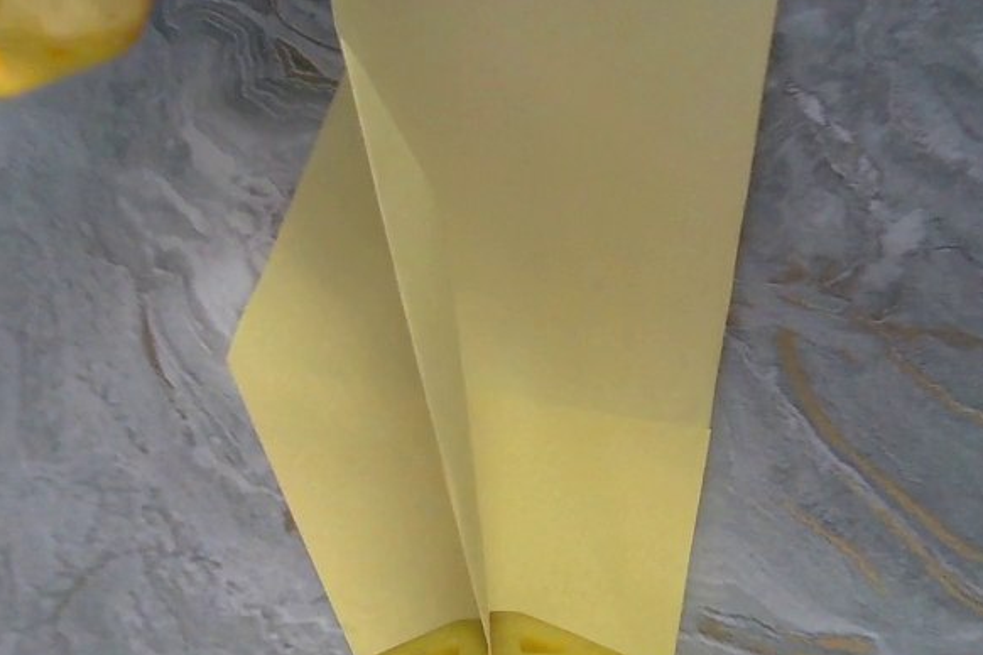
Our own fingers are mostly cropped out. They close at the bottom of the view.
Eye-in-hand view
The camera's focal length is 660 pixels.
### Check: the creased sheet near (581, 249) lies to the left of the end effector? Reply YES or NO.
NO

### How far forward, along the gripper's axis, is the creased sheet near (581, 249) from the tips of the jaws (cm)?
The creased sheet near (581, 249): 5.7 cm.

